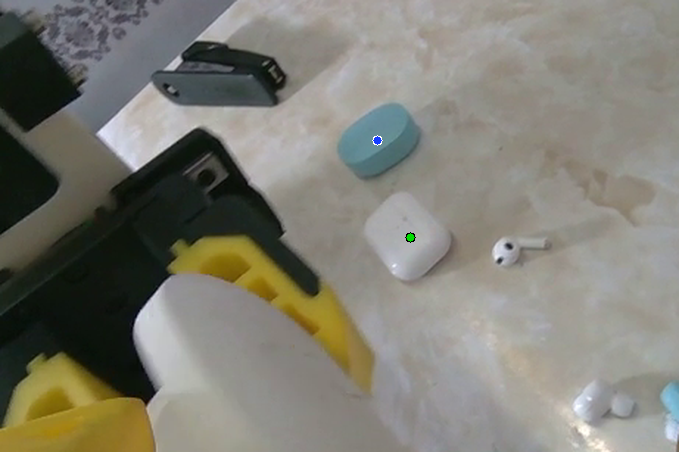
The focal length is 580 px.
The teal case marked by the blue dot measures 57 millimetres across.
